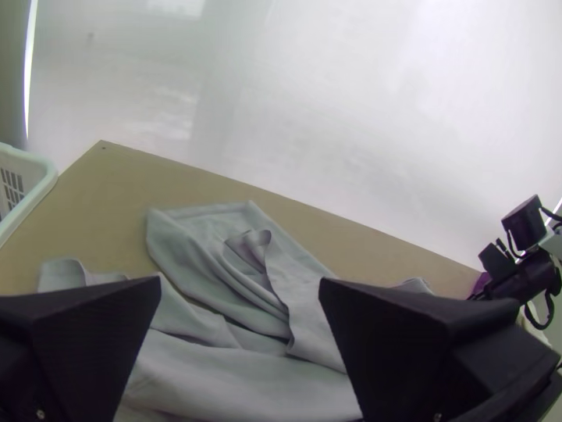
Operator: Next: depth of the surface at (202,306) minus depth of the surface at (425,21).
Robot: -0.135 m
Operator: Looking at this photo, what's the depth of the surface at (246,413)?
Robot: 0.184 m
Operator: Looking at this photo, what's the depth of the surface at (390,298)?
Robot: 0.067 m
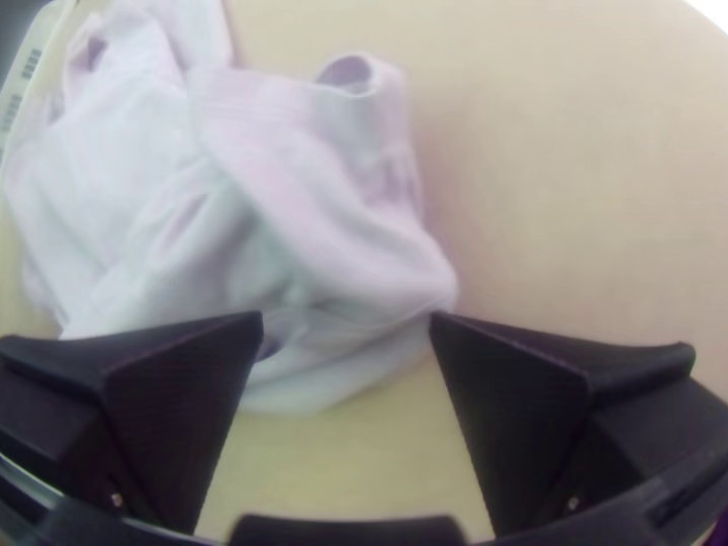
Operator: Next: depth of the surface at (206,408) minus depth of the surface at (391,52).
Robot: -0.086 m
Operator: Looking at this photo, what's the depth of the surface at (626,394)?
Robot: 0.039 m
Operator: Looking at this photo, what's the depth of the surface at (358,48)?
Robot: 0.155 m
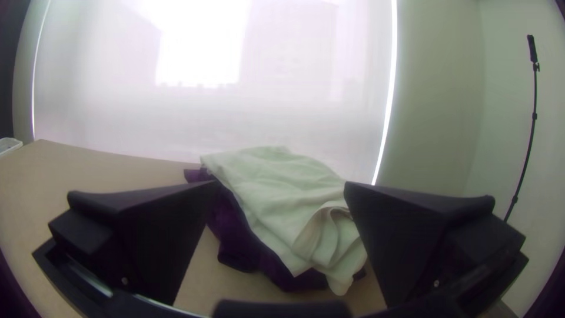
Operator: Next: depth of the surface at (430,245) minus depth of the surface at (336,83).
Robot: -0.640 m
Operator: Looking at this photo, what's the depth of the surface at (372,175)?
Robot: 0.792 m
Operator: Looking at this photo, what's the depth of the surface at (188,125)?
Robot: 0.620 m
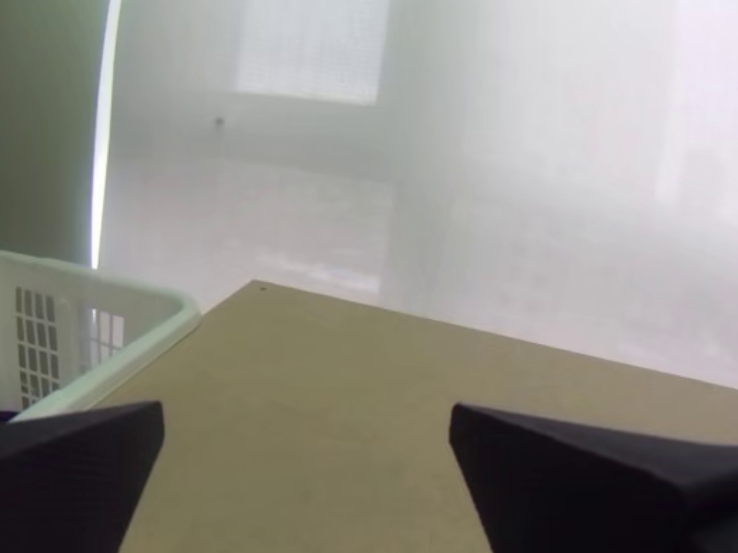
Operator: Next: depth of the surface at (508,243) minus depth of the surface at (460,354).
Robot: 0.233 m
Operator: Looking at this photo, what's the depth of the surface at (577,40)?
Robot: 0.569 m
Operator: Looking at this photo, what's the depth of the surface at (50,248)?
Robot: 0.819 m
